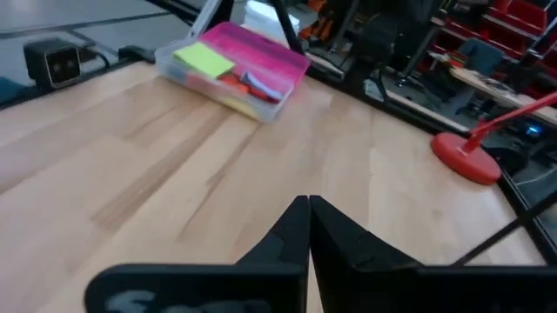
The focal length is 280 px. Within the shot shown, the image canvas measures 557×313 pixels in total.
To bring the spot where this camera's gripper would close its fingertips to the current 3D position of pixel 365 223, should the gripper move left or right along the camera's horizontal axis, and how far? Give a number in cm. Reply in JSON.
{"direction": "right", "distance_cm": 9.9}

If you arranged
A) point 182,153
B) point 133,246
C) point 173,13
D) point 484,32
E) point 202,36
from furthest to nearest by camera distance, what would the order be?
point 484,32 > point 173,13 > point 202,36 > point 182,153 > point 133,246

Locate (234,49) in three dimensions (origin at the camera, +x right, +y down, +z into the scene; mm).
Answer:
(-97, -239, 614)

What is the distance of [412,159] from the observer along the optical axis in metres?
0.540

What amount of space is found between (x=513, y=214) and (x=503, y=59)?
125.66 inches

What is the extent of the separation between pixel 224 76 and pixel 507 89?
9.219 feet

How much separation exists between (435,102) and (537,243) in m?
3.058

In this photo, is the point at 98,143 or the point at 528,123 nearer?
the point at 98,143

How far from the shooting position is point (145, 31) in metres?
2.472

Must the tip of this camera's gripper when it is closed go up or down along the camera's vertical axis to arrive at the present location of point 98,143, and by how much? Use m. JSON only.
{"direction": "up", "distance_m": 0.035}

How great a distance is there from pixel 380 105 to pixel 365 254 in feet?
2.196

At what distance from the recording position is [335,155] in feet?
1.490

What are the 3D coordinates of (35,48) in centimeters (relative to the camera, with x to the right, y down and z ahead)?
(-26.9, -12.2, 30.7)

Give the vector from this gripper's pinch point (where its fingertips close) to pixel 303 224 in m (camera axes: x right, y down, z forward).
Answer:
(-0.004, 0.000, -0.030)

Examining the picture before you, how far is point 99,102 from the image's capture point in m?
0.353

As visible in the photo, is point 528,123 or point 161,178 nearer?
point 161,178

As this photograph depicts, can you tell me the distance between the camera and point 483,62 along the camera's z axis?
2848 mm

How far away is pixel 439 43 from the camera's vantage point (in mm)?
3628

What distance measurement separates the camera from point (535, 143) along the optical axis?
3.405 metres

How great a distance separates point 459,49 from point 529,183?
1.585 metres

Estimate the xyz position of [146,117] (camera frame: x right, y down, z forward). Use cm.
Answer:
(-17.1, -5.3, 36.2)

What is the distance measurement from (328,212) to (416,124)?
676 mm

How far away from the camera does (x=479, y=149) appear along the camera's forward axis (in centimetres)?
62.3

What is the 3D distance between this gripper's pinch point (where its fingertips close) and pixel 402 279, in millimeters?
70

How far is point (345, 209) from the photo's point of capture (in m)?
0.360

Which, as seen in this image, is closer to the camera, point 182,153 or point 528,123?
point 182,153

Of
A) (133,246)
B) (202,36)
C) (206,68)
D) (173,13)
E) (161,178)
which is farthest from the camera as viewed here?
(173,13)
